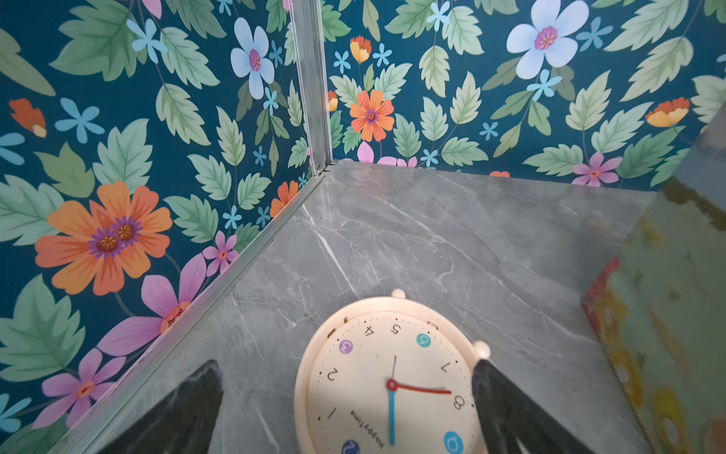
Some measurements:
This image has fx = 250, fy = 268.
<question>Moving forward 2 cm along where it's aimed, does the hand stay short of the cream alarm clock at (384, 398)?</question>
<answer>Yep.</answer>
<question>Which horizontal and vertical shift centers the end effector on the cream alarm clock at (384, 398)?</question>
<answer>Right 2.4 cm / down 7.2 cm.</answer>
